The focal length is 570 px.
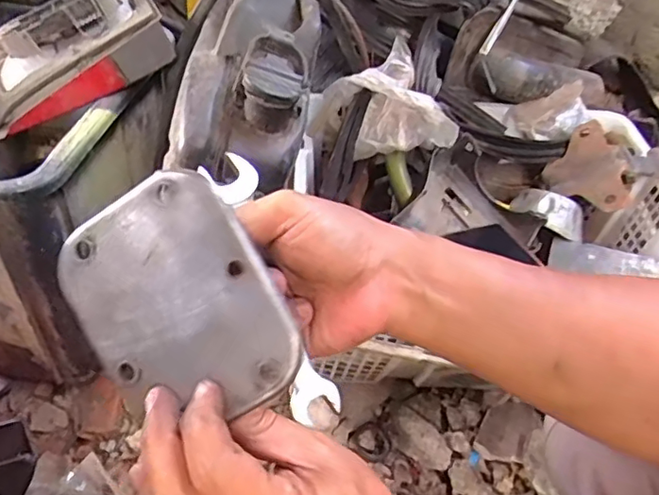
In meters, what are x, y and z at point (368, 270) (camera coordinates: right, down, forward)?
(0.019, 0.011, 0.282)

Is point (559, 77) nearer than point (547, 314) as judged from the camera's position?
No

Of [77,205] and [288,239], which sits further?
[77,205]

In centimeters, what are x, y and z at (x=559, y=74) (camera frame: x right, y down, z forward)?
(31.6, -23.8, 78.0)

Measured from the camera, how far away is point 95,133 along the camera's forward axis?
0.604 metres

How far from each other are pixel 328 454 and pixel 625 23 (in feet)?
2.825

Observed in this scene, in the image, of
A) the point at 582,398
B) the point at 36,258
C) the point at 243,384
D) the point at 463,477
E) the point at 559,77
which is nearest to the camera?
the point at 243,384

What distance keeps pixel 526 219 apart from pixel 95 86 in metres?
0.527

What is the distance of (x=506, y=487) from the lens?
68.6 cm

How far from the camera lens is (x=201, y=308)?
10.11 inches

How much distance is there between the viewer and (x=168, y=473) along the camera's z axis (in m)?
0.233

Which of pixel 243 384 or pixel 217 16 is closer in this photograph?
pixel 243 384

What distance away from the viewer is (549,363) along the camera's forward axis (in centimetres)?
28.5

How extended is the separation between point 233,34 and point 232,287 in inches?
14.94

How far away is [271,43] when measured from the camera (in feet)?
1.815

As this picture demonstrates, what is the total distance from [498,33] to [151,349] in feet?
2.065

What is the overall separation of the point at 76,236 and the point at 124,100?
17.11 inches

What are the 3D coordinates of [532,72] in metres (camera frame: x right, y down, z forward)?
(0.270, -0.233, 0.754)

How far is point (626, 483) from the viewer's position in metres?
0.327

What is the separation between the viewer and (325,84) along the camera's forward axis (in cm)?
75.9

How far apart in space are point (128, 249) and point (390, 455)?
0.548m

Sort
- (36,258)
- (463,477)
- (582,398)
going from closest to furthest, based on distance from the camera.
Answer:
(582,398) < (36,258) < (463,477)

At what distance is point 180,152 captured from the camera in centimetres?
52.3
